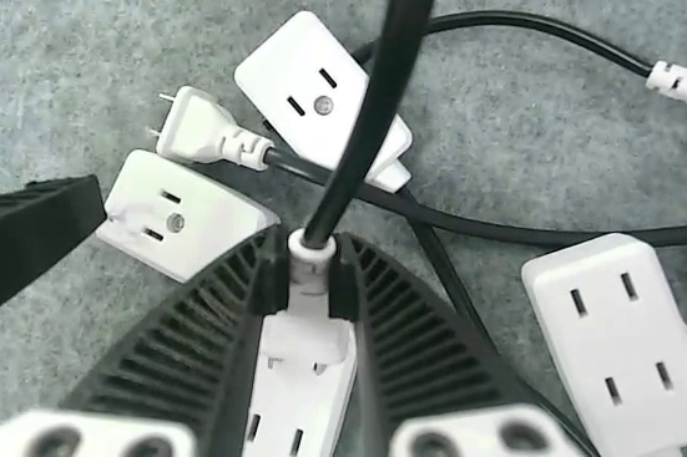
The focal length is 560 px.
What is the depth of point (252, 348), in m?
0.102
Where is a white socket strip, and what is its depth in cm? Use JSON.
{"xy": [298, 382], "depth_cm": 14.9}
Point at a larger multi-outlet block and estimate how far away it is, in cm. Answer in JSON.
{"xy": [624, 340], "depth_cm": 13.3}
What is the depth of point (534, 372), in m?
0.155
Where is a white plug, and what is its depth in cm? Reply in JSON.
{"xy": [308, 248], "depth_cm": 12.1}
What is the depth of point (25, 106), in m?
0.206
